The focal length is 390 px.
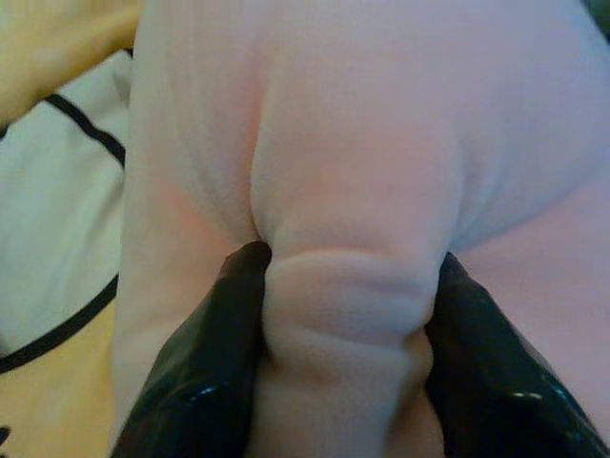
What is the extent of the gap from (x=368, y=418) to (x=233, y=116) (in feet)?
0.227

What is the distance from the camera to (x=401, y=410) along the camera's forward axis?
0.065 metres

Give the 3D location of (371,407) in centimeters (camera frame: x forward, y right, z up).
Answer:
(6.1, 1.0, -2.8)

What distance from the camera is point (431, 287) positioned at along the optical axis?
6.7 centimetres

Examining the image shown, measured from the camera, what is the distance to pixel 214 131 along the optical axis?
9.5 cm

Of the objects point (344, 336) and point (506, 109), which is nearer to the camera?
point (344, 336)

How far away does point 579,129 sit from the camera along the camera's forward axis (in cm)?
10.8

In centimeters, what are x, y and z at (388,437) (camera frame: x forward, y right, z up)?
(6.3, 1.3, -3.4)

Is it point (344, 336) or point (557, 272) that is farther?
point (557, 272)

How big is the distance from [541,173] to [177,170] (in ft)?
0.321

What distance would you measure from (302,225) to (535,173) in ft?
0.227

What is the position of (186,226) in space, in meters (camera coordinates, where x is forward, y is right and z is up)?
(0.108, -0.034, 0.001)

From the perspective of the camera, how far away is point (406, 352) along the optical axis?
0.214 feet

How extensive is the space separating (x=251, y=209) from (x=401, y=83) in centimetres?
4.4

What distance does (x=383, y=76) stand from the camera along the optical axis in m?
0.077

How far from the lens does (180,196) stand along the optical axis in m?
0.108

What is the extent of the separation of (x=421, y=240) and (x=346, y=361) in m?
0.024

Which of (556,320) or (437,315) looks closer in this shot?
(437,315)

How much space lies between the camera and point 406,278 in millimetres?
64

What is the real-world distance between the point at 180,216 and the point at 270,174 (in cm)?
4.1

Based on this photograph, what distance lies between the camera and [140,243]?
117mm
